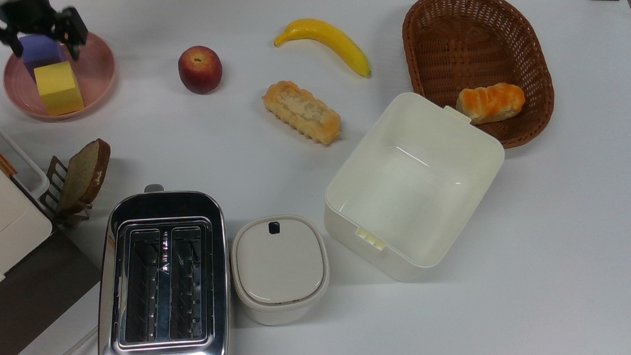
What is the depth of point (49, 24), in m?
0.803
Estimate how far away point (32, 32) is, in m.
0.821
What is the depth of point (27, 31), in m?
0.819
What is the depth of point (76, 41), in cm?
83.7
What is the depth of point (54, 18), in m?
0.798
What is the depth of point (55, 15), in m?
0.798
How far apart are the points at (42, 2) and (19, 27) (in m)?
0.068
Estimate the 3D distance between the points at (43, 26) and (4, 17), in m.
0.058
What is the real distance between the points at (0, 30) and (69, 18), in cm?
13.2
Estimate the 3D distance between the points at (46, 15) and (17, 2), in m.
0.060
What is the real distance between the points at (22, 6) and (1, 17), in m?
0.047
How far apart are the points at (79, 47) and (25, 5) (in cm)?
13.7
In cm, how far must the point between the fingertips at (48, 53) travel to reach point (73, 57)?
4.7
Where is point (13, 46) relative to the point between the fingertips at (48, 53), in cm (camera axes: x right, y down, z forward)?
-4.3, -0.3, -3.0
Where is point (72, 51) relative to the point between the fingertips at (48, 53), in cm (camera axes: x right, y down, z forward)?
5.0, 0.3, -2.3
